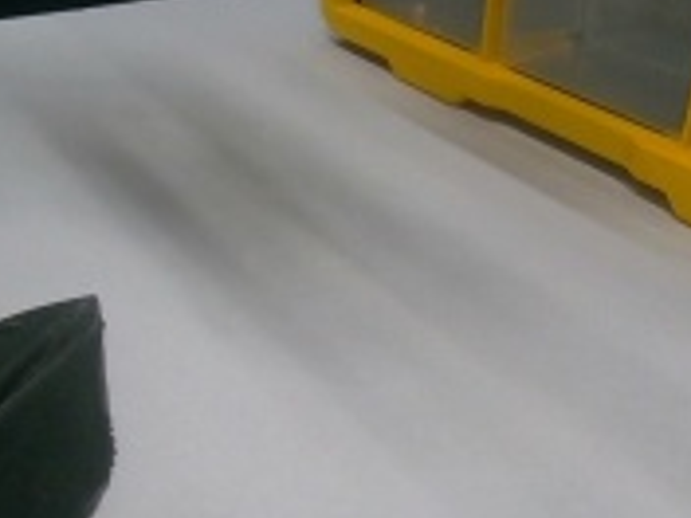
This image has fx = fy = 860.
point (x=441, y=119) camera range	16.9 in.
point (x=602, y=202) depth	14.0 in.
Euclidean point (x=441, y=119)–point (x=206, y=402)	9.1 in.
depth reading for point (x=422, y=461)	9.0 in.
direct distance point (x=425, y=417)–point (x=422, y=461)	0.7 in.
